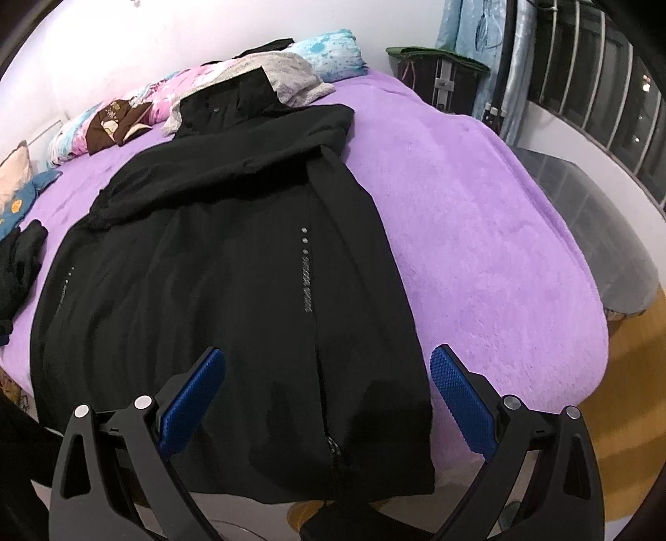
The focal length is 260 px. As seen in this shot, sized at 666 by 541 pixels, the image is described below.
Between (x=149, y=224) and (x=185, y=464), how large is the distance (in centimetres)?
29.7

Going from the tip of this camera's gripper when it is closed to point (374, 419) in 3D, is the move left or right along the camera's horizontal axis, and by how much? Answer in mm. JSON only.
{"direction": "right", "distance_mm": 27}

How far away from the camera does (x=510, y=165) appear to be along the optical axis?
0.24m

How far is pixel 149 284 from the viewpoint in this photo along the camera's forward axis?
0.23 m

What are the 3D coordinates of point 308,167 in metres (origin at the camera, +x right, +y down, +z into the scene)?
(-0.022, -0.133, 0.282)

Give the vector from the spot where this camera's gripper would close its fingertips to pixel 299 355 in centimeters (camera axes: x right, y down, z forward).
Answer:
(-2.0, 1.6, 4.7)

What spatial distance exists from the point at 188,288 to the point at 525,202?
36.3 cm

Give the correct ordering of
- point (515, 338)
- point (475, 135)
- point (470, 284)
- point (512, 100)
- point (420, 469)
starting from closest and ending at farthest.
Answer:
point (420, 469)
point (515, 338)
point (470, 284)
point (475, 135)
point (512, 100)

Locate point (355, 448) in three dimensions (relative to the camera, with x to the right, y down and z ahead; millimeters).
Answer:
(17, 102, 133)

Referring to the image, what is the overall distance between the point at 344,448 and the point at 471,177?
0.992 feet

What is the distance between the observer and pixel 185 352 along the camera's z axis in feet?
0.59

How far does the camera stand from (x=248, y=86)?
439mm

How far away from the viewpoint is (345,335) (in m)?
0.18

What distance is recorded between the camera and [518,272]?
0.18 m

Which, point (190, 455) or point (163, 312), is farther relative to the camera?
point (163, 312)

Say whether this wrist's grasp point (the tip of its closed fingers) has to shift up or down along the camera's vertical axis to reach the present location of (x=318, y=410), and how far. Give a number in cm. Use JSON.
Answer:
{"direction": "down", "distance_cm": 4.7}

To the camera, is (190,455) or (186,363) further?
(186,363)

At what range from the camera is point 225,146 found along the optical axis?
382mm

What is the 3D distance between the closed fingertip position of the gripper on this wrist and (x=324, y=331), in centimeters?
5.3

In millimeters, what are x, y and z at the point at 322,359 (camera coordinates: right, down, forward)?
(-3, 54, 172)

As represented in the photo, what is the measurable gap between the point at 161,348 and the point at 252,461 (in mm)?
123

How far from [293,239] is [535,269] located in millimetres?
230

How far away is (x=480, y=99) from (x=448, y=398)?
3.681 ft

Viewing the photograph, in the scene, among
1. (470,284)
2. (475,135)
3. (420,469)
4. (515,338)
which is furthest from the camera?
(475,135)

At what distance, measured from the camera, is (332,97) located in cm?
61.0

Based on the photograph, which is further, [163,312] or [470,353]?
[163,312]

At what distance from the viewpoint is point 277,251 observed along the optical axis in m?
0.23
